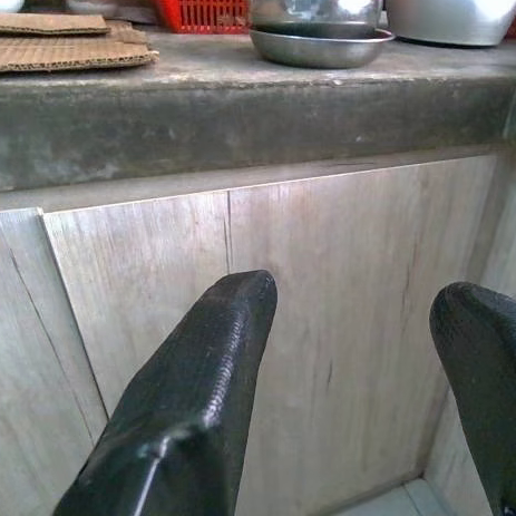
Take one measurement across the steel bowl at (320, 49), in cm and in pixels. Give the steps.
Real span ≈ 12.5 cm
Opposite edges: (256, 49), (381, 49)
Span in pixels = 381 - 256 = 125 px
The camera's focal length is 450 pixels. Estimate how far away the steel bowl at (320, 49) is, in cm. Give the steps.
Depth = focal length · real span / span in pixels = 450 · 12.5 / 125 = 45.0 cm
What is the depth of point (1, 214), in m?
0.355
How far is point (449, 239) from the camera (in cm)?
57.3
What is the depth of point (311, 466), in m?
0.731
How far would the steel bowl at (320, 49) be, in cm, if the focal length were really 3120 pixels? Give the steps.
Depth = focal length · real span / span in pixels = 3120 · 12.5 / 125 = 312.0 cm
